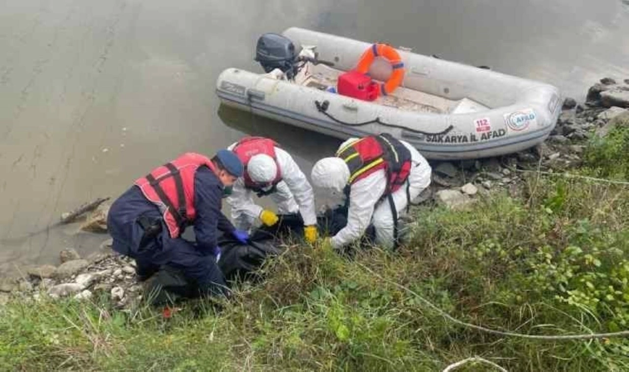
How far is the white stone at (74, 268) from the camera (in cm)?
414.1
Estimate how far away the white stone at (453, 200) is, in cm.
460.5
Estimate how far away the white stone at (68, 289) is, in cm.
378.9
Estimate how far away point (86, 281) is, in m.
3.942
